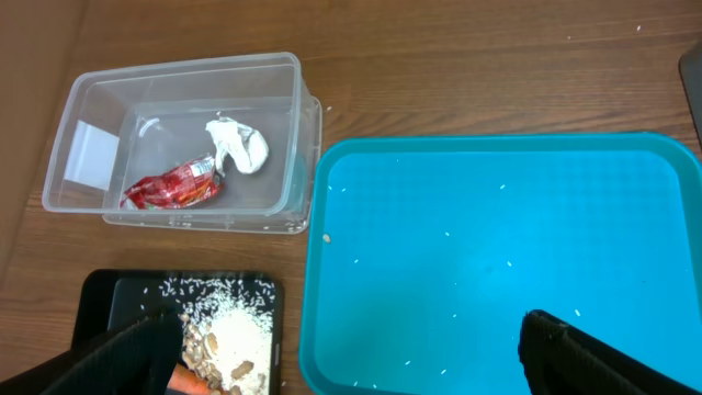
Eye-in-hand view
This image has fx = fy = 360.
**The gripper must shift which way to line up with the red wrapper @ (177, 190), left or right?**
left

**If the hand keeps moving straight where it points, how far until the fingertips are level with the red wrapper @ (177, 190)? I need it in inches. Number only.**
14

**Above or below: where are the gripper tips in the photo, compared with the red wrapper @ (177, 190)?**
below

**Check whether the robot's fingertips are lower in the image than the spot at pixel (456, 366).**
no

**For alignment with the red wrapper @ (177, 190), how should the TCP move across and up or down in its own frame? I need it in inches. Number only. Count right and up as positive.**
-9, -5

